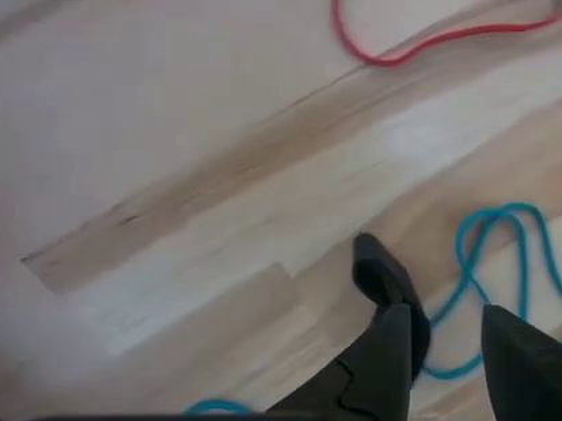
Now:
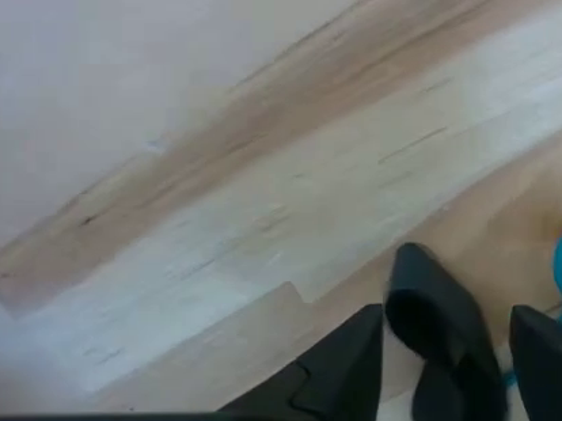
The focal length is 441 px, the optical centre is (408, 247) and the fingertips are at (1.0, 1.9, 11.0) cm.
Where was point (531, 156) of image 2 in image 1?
[437, 178]
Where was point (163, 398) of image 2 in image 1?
[176, 355]
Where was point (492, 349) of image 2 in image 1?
[420, 303]
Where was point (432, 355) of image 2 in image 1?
[380, 301]
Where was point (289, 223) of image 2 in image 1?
[280, 221]
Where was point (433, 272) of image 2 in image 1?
[382, 254]
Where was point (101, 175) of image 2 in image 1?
[145, 186]
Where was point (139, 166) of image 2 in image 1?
[174, 180]
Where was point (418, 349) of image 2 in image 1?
[371, 298]
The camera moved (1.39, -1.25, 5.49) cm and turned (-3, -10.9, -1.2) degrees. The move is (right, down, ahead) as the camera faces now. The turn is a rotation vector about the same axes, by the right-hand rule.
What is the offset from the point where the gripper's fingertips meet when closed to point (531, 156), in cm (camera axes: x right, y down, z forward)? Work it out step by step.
In image 1: (437, 178)
Lens distortion: small
Without the rotation = (437, 178) rotated by (3, 10.9, 1.2) degrees = (526, 153)
Shift in x = 526 − 531 = -5 px, too small to triangulate
Depth by eye ≈ 9.9 cm
Right of the camera = (x − centre x) × depth / focal length = (531 − 408) × 9.9 / 441 = 2.8 cm
Down from the camera = (y − centre y) × depth / focal length = (156 − 247) × 9.9 / 441 = -2.0 cm
Offset = (right, down, depth) − fingertips = (2.8, -2.0, 9.9) − (1.0, 1.9, 11.0) = (1.8, -3.9, -1.1) cm
Between the fingers? no
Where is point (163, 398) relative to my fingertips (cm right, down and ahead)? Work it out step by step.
In image 1: (176, 355)
Lens distortion: small
Without the rotation = (176, 355) rotated by (3, 10.9, 1.2) degrees = (275, 320)
Shift in x = 275 − 163 = 112 px
Pixels from centre = 275 − 408 = -133 px
Depth = (focal length × move right − pixels from centre × move ahead) / shift = (441 × 1.39 − (-133) × 5.49) / 112 = (612.99 − (-730.17)) / 112 = 1343.16 / 112 = 12.0 cm
Right of the camera = (x − centre x) × depth / focal length = (163 − 408) × 12.0 / 441 = -6.7 cm
Down from the camera = (y − centre y) × depth / focal length = (398 − 247) × 12.0 / 441 = 4.1 cm
Offset = (right, down, depth) − fingertips = (-6.7, 4.1, 12.0) − (1.0, 1.9, 11.0) = (-7.7, 2.2, 1.0) cm
Between the fingers? no
